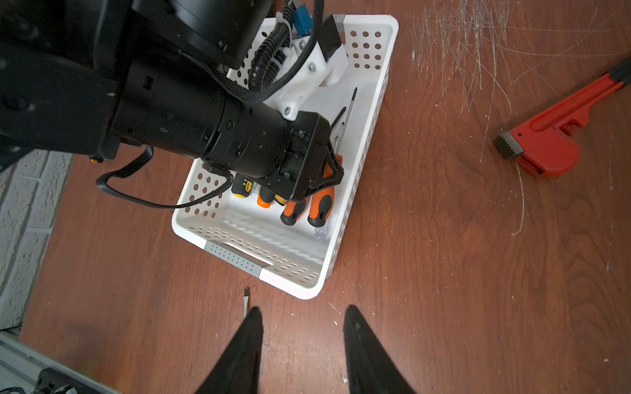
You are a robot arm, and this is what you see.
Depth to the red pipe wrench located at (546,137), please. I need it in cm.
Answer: 22.9 centimeters
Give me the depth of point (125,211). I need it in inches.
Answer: 17.1 inches
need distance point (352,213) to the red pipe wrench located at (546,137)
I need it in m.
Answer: 0.213 meters
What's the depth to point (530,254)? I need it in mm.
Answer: 227 millimeters
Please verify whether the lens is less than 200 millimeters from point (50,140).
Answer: yes
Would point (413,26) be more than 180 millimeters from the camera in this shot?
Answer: yes
